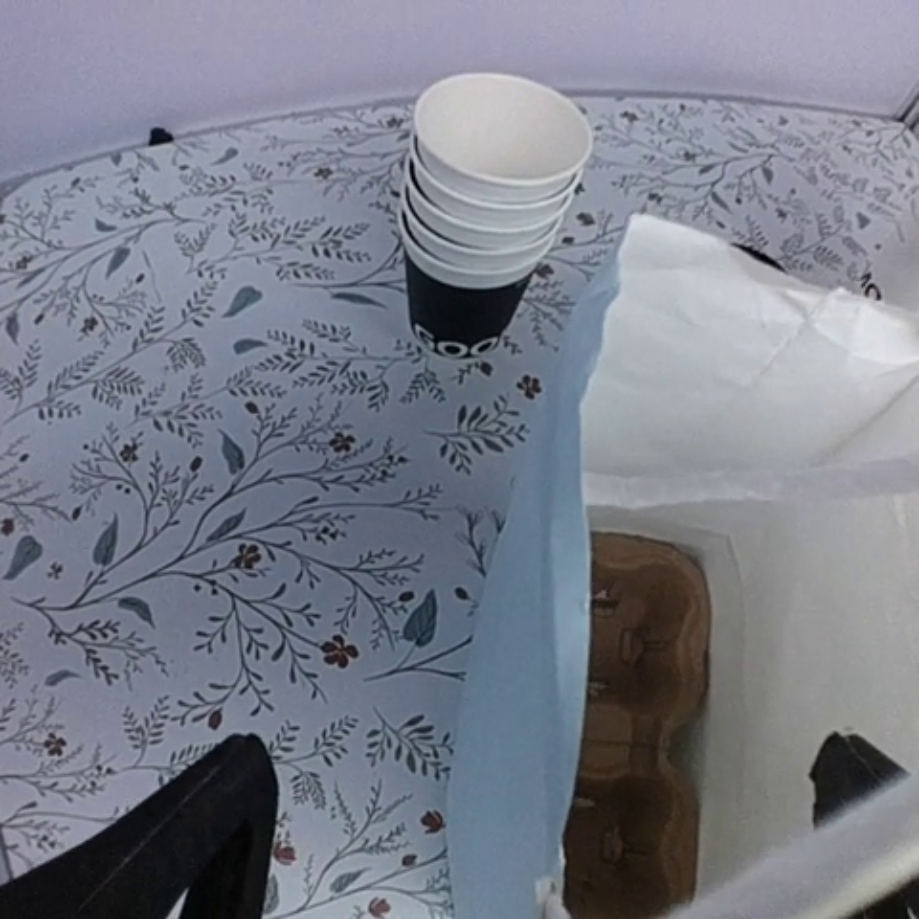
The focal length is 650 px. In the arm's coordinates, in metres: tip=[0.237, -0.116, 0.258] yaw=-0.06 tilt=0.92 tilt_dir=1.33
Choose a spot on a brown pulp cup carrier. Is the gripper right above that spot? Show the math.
Brown pulp cup carrier: pixel (630, 833)
Spot straight below the gripper: (544, 780)
Offset right in the image ≈ 0.103 m
Offset up in the image ≈ -0.043 m
Image right, in the arm's axes = (cos(yaw), sin(yaw)) = (cos(-0.06), sin(-0.06)) = (0.998, -0.060)
Image up, in the arm's axes = (-sin(yaw), cos(yaw)) = (0.060, 0.998)
Move = offset right · image right + offset up · image up = 0.103 · (0.998, -0.060) + (-0.043) · (0.060, 0.998) = (0.100, -0.049) m
Target = tip + move = (0.237, -0.116) + (0.100, -0.049) = (0.337, -0.165) m
Distance to move = √(0.100² + (-0.049)²) = 0.111 m
Lined up (within 0.02 m)? 0.111 ≥ 0.02, so no
